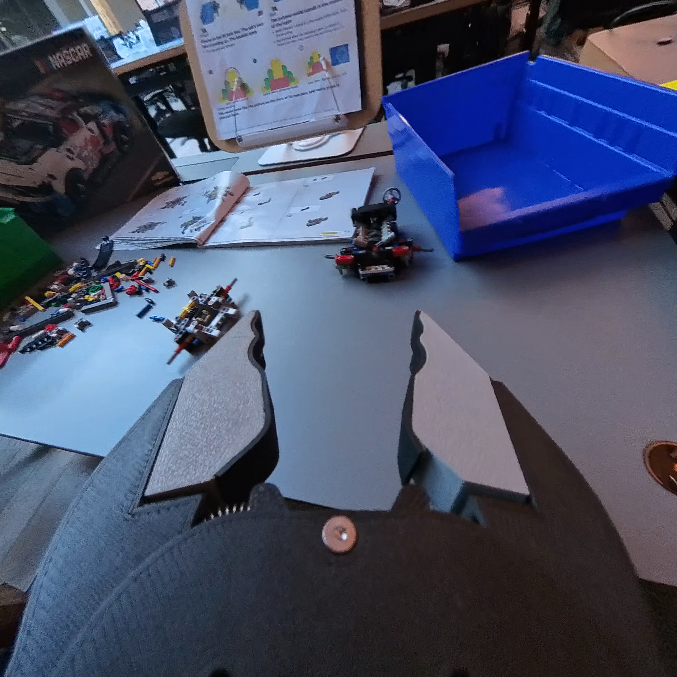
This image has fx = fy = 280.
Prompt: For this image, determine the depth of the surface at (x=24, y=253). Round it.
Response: Close to 51 centimetres.

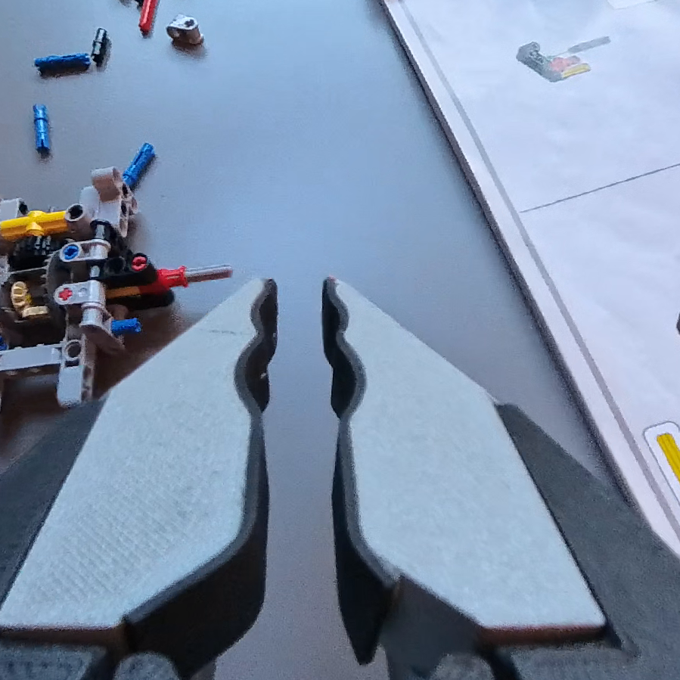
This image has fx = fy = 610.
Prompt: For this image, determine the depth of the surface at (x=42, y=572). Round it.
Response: Close to 7 centimetres.

